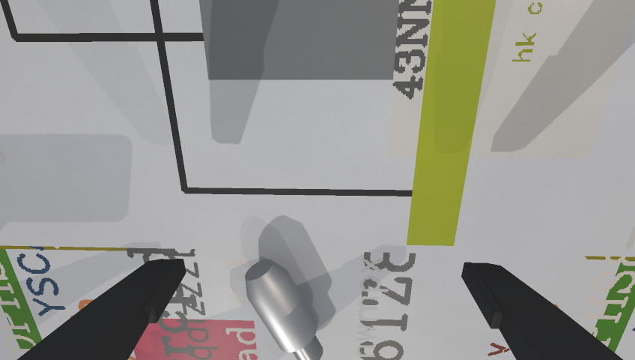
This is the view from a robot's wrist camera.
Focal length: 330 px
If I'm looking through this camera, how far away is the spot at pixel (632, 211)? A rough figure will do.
roughly 114 mm

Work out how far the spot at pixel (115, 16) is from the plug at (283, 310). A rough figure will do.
roughly 107 mm

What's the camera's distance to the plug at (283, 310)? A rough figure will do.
roughly 115 mm

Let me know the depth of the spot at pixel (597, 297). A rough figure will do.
roughly 128 mm

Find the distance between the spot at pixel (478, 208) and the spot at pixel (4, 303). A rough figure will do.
roughly 196 mm

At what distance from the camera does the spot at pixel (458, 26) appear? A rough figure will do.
roughly 95 mm

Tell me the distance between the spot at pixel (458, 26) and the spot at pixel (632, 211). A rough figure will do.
roughly 90 mm

